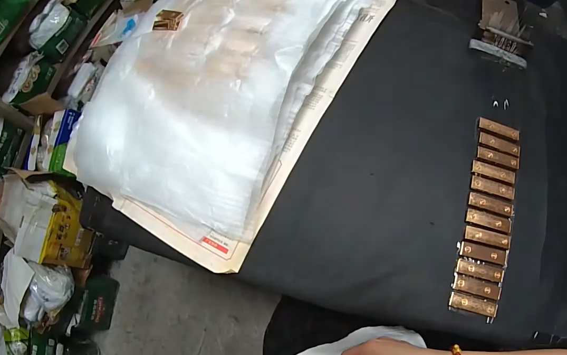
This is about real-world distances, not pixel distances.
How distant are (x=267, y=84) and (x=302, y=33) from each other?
0.248ft

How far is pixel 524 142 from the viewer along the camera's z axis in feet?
1.141

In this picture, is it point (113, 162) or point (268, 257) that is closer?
point (268, 257)

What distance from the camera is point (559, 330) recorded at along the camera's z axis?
252 mm

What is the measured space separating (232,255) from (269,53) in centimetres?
23.6

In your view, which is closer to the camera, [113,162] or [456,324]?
[456,324]

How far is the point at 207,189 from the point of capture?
366 millimetres

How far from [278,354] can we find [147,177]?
0.292 metres

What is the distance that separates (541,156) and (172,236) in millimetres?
499

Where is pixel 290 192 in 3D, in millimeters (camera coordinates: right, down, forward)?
(8, 18, 390)

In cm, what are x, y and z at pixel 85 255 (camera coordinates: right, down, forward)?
(-74.3, 23.7, 101.4)

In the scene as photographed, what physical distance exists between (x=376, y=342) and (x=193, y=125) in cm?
31.8

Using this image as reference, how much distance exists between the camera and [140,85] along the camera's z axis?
0.418m

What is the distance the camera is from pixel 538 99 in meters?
0.364

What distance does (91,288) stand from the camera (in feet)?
3.479

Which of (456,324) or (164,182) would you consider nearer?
(456,324)

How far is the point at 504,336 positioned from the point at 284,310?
0.325 metres

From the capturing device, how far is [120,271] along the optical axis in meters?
1.271

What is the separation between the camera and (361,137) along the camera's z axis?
39.4cm

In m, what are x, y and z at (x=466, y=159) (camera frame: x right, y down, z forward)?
(0.220, -0.031, 0.353)

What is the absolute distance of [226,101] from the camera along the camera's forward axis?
36.2cm
